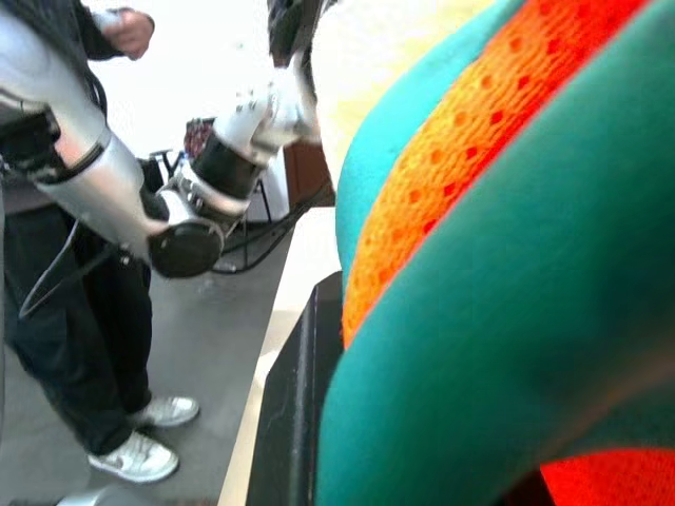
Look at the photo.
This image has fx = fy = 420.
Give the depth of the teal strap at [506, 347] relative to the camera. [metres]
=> Its depth is about 0.057 metres.
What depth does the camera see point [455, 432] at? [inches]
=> Approximately 2.3 inches.
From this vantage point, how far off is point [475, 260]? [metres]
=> Approximately 0.057 metres.
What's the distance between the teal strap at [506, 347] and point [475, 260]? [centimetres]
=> It comes to 1.3 centimetres.
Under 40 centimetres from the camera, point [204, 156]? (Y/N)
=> Y
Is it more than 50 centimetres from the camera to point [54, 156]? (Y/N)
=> N
